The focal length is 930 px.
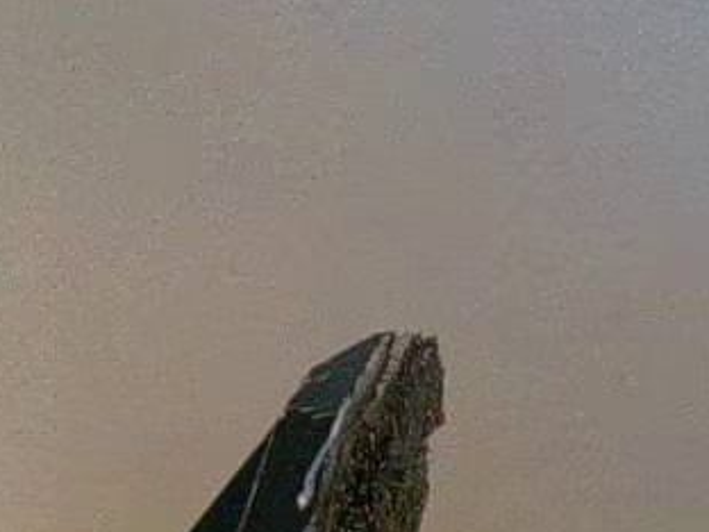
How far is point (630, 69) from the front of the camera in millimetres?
294

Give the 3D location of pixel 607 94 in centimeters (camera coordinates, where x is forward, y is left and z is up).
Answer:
(30.1, -8.5, 5.8)

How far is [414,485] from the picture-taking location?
111 mm

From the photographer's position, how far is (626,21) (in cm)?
28.5

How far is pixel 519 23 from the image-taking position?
0.974ft

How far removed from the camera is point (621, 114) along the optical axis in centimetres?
30.4

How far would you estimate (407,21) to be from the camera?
0.308m

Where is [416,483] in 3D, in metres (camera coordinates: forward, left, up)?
(0.113, -0.008, -0.026)

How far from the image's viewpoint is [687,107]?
0.970 feet

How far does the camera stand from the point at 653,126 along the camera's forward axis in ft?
0.993

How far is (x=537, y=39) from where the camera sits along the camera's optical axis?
298 mm
